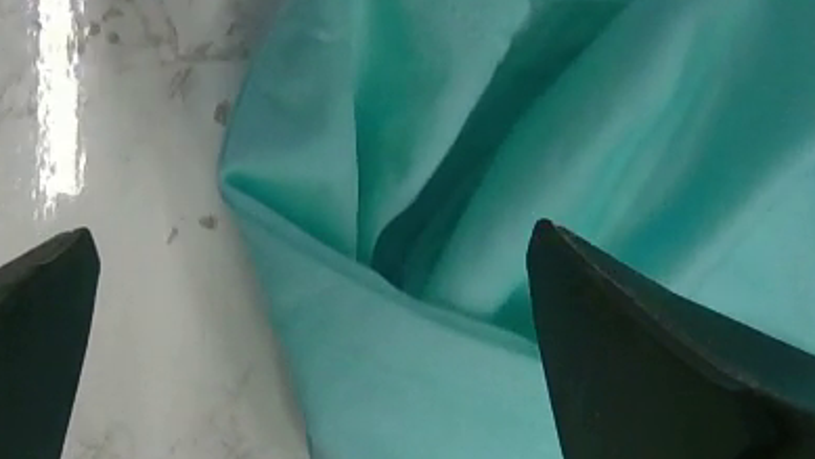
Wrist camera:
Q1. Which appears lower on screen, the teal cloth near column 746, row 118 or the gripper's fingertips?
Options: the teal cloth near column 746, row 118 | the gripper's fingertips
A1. the gripper's fingertips

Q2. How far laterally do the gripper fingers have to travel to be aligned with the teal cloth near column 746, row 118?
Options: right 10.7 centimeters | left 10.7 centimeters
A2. right 10.7 centimeters

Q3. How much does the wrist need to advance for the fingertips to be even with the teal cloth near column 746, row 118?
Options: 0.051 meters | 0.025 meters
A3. 0.051 meters

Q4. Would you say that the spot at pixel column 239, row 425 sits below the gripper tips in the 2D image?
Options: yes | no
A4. yes

